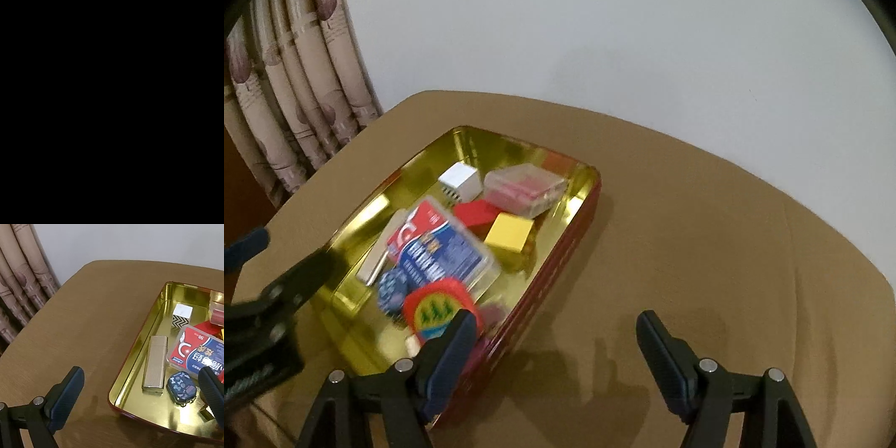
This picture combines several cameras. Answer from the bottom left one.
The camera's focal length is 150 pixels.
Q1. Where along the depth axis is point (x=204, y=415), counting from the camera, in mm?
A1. In this image, the depth of point (x=204, y=415) is roughly 157 millimetres.

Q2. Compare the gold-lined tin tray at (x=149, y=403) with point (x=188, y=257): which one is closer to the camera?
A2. Checking the gold-lined tin tray at (x=149, y=403) against point (x=188, y=257), the one with less depth is the gold-lined tin tray at (x=149, y=403).

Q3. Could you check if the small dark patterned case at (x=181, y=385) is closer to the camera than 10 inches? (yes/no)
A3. Yes

